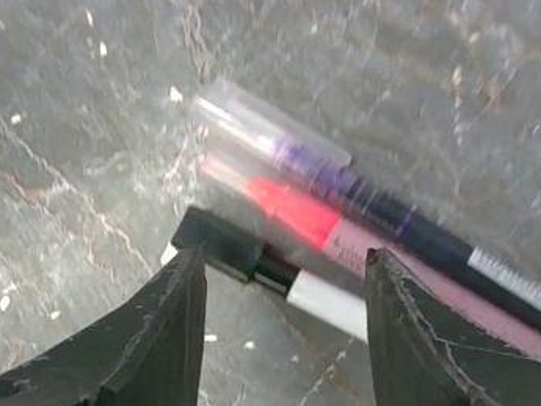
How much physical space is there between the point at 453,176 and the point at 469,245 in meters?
0.020

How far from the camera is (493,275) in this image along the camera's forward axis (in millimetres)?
167

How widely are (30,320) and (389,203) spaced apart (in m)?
0.106

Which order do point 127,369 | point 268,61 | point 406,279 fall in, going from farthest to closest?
point 268,61 → point 406,279 → point 127,369

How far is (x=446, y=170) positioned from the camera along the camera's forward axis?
7.08 inches

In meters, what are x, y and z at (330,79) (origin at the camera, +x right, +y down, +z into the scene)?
(0.017, -0.034, 0.187)

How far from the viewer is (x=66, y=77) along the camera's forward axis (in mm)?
199

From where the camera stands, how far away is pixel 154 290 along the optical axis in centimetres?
11.6

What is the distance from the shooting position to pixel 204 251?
0.584 feet

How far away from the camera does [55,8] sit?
0.201 meters

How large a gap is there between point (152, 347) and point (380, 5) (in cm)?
13.0

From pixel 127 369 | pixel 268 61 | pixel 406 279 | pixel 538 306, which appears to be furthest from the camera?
pixel 268 61

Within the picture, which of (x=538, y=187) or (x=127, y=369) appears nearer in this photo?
(x=127, y=369)

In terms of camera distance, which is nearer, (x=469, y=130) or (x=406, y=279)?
(x=406, y=279)

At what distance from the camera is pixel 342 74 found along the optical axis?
0.186 meters

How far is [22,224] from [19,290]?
0.062 ft

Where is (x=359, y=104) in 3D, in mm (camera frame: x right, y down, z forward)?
(25, -27, 185)

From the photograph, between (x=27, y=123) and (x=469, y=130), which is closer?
(x=469, y=130)

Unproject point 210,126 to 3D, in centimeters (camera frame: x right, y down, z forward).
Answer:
(-1.6, -2.1, 18.7)

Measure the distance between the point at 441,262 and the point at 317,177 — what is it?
3.8 centimetres

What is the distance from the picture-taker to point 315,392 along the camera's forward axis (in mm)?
180

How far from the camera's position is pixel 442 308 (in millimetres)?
107

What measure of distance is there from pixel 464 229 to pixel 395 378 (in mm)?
86
